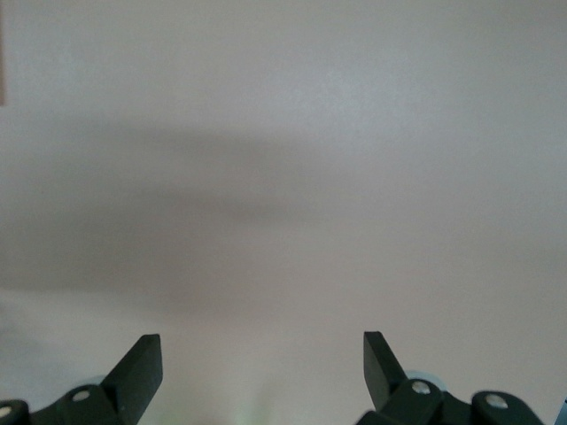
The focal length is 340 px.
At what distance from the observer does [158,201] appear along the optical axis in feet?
1.790

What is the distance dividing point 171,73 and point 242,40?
0.114 metres

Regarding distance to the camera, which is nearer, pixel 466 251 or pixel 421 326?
pixel 466 251

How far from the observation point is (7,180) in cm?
53.8

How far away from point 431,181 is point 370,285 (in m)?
0.196

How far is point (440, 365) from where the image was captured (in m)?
0.621

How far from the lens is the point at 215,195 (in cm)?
54.2

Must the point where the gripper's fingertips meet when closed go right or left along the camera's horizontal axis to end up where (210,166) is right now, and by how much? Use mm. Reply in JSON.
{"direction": "left", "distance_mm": 106}

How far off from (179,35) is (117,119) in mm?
154

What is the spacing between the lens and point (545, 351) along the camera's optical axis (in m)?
0.610

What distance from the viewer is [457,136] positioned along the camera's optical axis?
515 mm

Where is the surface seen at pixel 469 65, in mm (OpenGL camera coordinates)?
(264, 214, -487)

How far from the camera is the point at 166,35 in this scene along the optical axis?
48.2 centimetres

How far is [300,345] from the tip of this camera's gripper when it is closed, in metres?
0.485

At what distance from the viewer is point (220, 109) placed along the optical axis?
0.508 meters

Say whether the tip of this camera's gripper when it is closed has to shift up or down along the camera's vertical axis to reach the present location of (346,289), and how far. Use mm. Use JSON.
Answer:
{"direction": "down", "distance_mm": 68}

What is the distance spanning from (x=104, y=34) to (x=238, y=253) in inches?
14.86

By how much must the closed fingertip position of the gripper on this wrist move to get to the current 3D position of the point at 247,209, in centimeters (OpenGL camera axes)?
(-5.0, 6.7, -38.4)

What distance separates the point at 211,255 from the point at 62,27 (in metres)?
0.395

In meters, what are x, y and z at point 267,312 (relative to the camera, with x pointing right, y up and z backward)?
(-0.031, -0.173, -0.597)

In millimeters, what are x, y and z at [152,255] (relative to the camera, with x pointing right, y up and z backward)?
(-222, -69, -570)

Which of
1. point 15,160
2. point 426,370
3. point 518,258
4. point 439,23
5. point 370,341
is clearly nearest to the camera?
point 370,341

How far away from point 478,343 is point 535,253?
18.6cm

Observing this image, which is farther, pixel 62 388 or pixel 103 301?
pixel 62 388

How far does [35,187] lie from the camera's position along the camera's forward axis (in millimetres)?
541

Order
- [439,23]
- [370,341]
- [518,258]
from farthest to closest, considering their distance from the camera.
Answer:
[518,258], [439,23], [370,341]

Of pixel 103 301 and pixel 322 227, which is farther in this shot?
pixel 103 301
